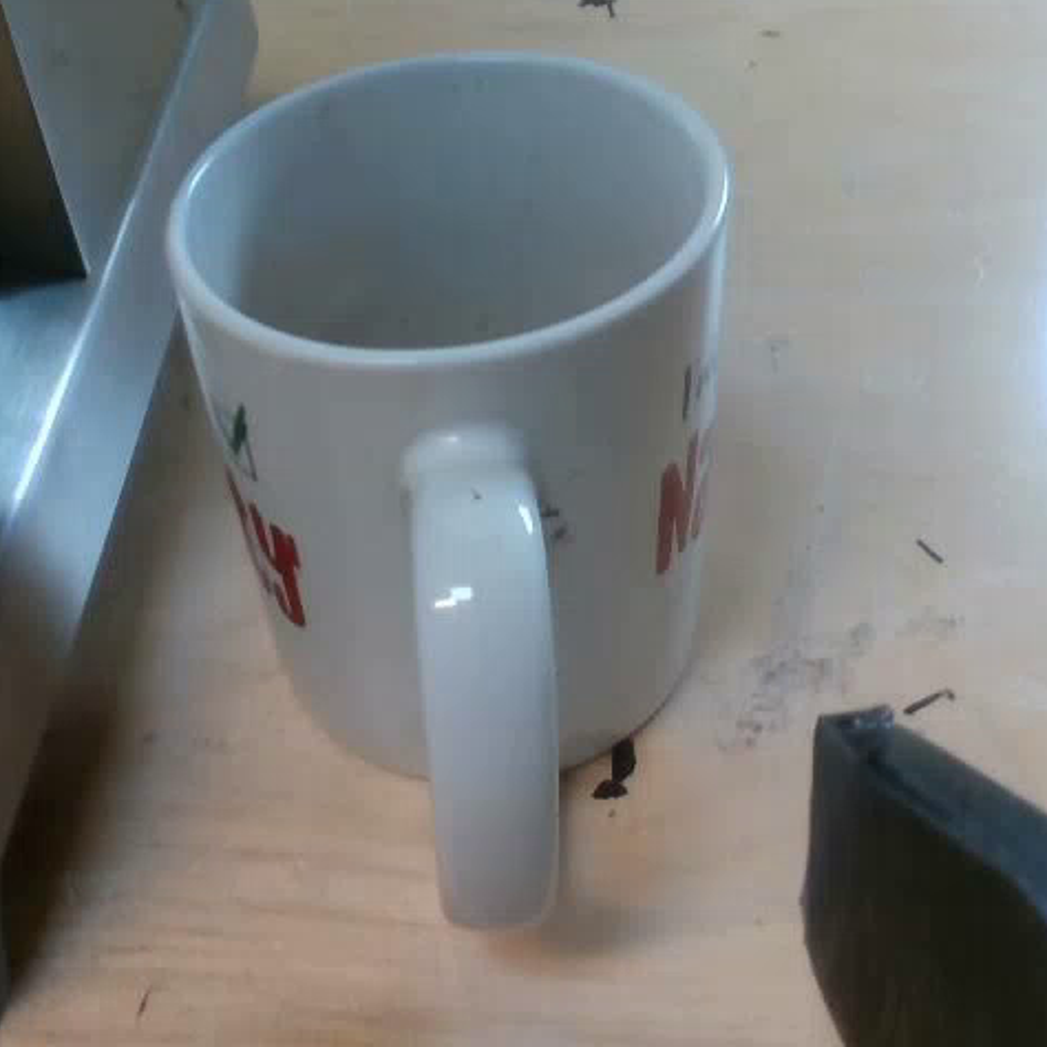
How wide is the mug from the gripper's point of view?
1. 13.6 cm
2. 24.4 cm
3. 7.6 cm
-> 3. 7.6 cm
Actual length of the mug, please.
1. 2.6 cm
2. 5.6 cm
3. 26.0 cm
4. 12.1 cm
-> 4. 12.1 cm
